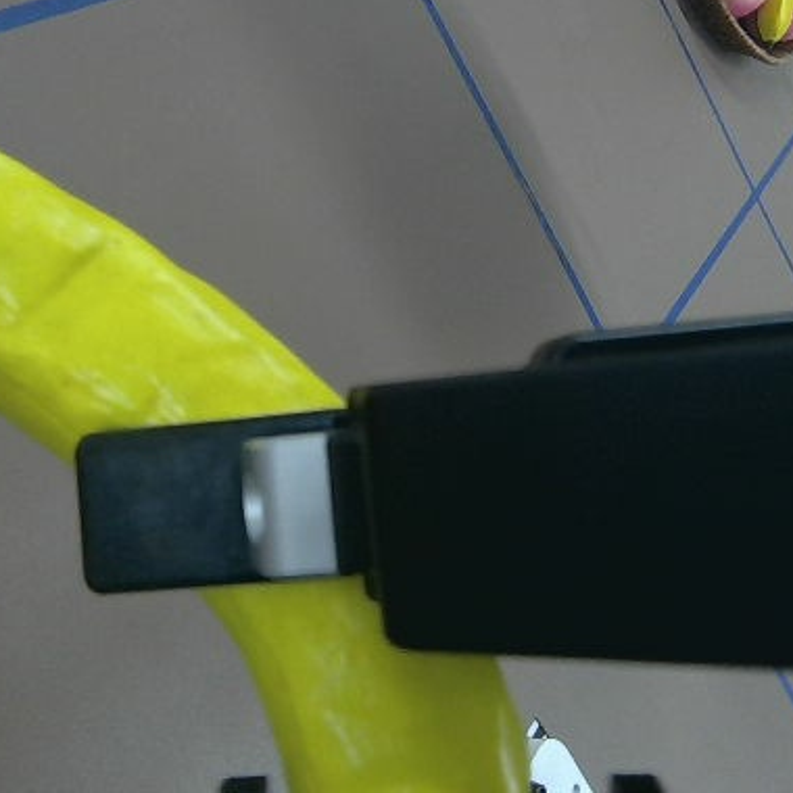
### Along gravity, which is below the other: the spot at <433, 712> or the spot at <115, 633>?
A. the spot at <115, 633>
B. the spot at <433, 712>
A.

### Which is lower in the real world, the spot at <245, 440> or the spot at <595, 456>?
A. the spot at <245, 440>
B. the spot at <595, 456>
A.

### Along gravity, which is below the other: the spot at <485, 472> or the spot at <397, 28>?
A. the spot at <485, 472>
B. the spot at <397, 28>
B.

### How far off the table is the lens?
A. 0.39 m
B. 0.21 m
A.

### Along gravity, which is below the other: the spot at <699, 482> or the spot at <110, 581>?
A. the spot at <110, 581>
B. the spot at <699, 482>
A.

